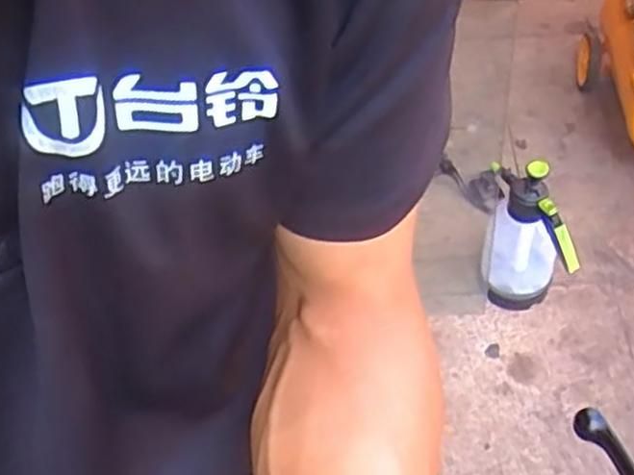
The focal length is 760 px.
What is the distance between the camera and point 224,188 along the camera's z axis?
0.270 m

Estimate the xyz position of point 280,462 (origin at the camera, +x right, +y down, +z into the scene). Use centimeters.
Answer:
(-1.6, 10.0, 33.9)

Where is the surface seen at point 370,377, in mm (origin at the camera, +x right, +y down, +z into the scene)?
(24, 63, 343)

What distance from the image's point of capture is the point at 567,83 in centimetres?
194.2

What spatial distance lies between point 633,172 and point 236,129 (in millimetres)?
1544

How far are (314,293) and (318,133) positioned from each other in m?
0.107

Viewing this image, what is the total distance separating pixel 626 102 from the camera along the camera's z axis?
5.103 ft

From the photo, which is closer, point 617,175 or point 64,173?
point 64,173

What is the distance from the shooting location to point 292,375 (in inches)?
14.14

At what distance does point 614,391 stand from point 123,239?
1262mm

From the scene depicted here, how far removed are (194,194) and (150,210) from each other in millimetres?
16

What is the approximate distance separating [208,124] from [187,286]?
0.085 metres

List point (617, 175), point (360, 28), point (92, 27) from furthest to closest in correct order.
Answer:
point (617, 175)
point (360, 28)
point (92, 27)

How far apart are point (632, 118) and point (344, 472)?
1.382 meters

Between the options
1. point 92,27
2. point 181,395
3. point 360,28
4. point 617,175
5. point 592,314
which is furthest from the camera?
point 617,175

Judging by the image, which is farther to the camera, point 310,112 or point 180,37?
point 310,112

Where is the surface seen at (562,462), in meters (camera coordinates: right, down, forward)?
(0.417, 0.382, 1.271)

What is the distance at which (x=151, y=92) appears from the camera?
0.237m

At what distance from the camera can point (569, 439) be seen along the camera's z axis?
1.276 m

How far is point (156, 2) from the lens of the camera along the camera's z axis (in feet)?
0.727

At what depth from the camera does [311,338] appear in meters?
0.363

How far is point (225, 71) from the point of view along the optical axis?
239 millimetres

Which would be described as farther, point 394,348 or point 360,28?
point 394,348
